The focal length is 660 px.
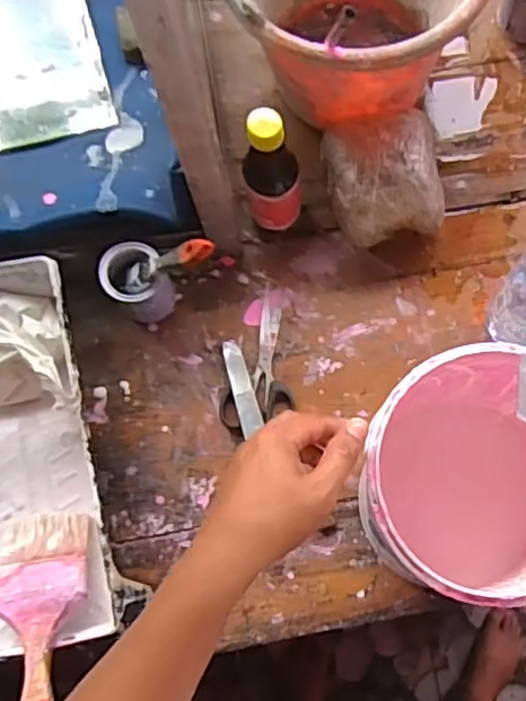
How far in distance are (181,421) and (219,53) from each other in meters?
0.410

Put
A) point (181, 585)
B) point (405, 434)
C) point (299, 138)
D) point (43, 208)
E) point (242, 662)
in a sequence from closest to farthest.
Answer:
1. point (181, 585)
2. point (405, 434)
3. point (43, 208)
4. point (299, 138)
5. point (242, 662)

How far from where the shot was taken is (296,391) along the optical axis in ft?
2.186

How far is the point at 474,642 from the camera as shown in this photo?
3.995ft

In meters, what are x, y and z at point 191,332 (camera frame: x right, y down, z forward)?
(-0.068, -0.011, 0.697)

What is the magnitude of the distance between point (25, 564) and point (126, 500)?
11.0 cm

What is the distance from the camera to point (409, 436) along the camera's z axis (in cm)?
62.5

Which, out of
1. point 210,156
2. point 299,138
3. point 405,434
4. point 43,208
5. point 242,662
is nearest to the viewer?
point 210,156

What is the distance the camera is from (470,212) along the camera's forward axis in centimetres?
70.9

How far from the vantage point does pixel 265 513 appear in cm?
37.6

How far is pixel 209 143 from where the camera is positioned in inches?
21.71

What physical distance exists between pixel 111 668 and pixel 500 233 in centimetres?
56.4

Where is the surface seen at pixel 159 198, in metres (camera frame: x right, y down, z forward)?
(-0.089, -0.132, 0.669)

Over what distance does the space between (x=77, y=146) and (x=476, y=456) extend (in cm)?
49.0

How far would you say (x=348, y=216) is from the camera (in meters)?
0.652

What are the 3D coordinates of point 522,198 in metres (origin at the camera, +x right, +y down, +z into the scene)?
(0.278, -0.157, 0.713)

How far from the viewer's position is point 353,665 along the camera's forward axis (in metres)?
1.205

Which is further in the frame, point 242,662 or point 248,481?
point 242,662

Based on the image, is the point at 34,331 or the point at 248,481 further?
the point at 34,331

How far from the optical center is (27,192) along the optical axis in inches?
27.52

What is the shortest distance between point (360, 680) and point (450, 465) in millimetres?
774

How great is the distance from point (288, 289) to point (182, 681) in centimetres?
42.5

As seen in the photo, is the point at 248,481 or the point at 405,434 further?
the point at 405,434
